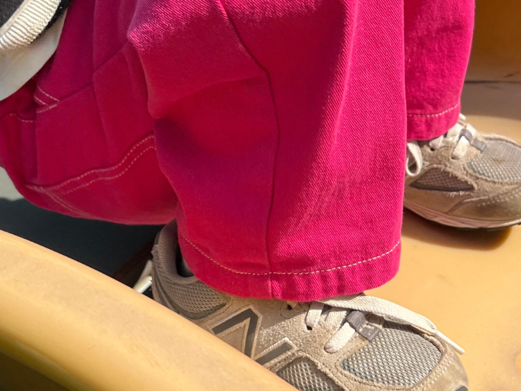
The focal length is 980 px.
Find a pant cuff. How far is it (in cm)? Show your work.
Position in the image: (298, 280)
Edges: (197, 276), (392, 278)
Size in pixels = √((392 − 197)² + (278 − 276)²) = 195 px
Real size ≈ 10.1 cm
Depth = focal length × real size / size in pixels = 980 × 10.1 / 195 = 50.8 cm
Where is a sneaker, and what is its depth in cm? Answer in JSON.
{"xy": [332, 349], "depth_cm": 52.7}
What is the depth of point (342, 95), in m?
0.458
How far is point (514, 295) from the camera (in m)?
0.649
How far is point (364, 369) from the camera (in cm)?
52.6
